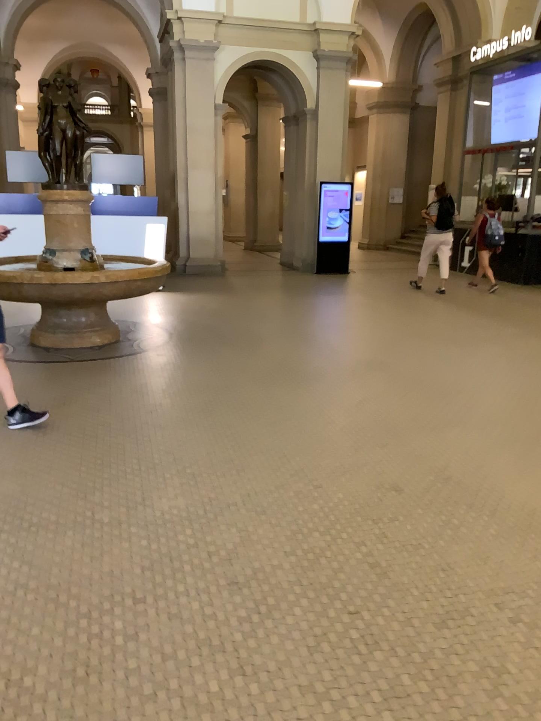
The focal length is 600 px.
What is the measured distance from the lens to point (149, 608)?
2186 mm

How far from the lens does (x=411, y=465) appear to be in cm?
340

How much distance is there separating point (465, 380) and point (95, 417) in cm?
294

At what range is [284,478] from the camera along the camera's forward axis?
3217 millimetres

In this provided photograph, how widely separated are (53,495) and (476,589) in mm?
1989

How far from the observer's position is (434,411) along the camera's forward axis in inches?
168

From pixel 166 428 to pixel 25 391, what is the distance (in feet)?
4.53

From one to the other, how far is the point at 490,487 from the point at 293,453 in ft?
3.59

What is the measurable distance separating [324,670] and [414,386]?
3155 mm

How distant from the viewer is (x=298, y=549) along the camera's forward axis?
2.57 m

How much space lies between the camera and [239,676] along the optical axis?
1883mm

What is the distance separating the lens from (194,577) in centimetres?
237

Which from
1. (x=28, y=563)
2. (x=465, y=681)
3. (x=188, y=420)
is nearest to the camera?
(x=465, y=681)

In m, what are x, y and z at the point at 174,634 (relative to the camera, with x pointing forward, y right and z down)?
(2.06, -0.33, 0.94)

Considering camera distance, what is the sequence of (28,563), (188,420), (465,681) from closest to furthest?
1. (465,681)
2. (28,563)
3. (188,420)

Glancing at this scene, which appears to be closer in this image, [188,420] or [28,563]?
[28,563]

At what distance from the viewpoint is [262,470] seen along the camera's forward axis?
3.32m

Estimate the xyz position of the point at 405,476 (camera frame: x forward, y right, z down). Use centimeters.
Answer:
(326, 72, 64)

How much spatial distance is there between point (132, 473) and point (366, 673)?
1749 mm

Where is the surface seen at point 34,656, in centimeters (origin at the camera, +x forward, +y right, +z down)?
(197, -78, 97)

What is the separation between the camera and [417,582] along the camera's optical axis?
2.35m
